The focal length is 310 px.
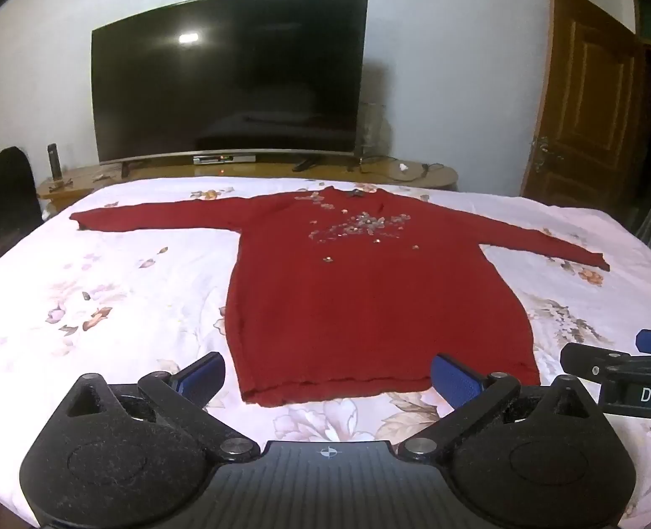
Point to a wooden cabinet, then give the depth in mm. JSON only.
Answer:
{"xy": [434, 175], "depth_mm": 1280}

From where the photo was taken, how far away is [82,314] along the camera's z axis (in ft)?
1.006

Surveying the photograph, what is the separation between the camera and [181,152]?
3.863ft

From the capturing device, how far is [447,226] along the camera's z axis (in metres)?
0.598

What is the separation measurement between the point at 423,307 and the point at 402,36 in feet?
4.432

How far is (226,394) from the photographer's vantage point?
0.804 feet

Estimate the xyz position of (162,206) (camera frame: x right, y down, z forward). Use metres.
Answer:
(-0.344, -0.127, 0.593)

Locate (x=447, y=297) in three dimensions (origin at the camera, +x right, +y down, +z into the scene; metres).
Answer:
(0.161, 0.042, 0.391)

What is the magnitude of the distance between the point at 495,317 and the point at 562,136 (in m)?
1.480

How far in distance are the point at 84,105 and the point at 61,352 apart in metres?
1.720

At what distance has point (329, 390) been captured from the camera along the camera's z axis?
10.15 inches

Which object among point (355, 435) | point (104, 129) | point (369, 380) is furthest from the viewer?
point (104, 129)

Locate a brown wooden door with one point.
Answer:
(589, 99)

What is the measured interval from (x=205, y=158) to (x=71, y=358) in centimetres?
112.3

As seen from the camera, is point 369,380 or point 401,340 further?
point 401,340

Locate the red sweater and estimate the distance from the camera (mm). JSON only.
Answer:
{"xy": [371, 300], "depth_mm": 371}

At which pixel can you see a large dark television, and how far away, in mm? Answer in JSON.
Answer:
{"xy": [228, 82], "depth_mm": 1032}

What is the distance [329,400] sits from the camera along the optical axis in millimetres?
251

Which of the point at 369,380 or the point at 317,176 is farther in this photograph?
the point at 317,176

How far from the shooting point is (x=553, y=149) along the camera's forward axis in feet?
3.997

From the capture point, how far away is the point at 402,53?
1171 millimetres

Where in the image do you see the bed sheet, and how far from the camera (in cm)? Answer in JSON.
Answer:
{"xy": [119, 292], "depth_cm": 35.4}
